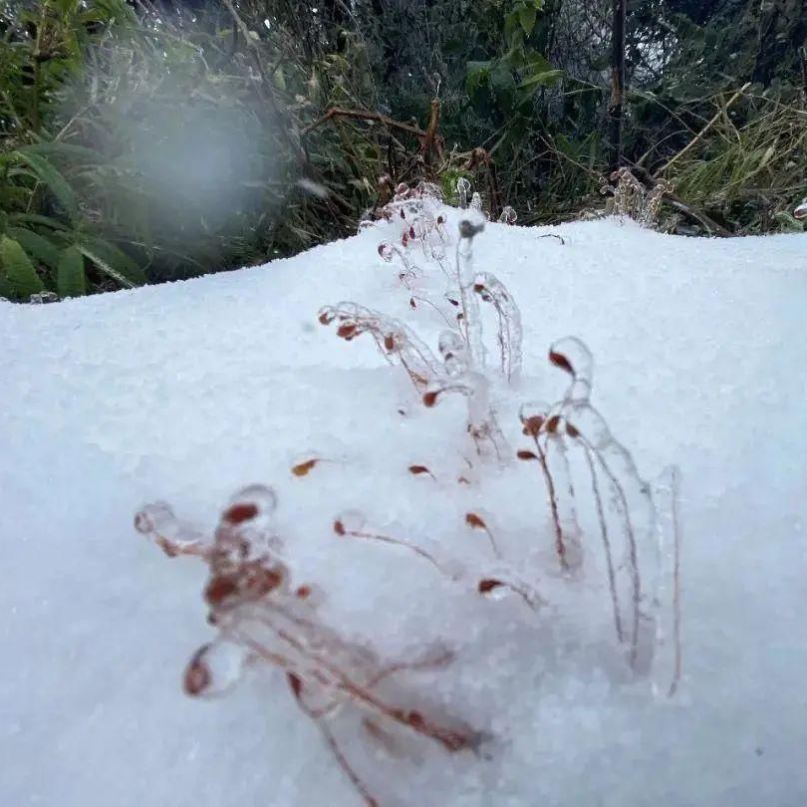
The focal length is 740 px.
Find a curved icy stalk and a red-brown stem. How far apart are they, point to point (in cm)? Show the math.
Curved icy stalk: pixel (668, 586), depth ≈ 6.0 cm
Red-brown stem: pixel (553, 506), depth ≈ 6.1 cm
Difference across the image ≈ 1.1 cm
Depth difference = 6.1 − 6.0 = 0.1 cm
Straight-line distance = √(difference across the image² + depth difference²) = √(1.1² + 0.1²) = 1.1 cm
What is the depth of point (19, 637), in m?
0.059
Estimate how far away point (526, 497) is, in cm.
7.0
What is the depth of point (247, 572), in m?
0.046
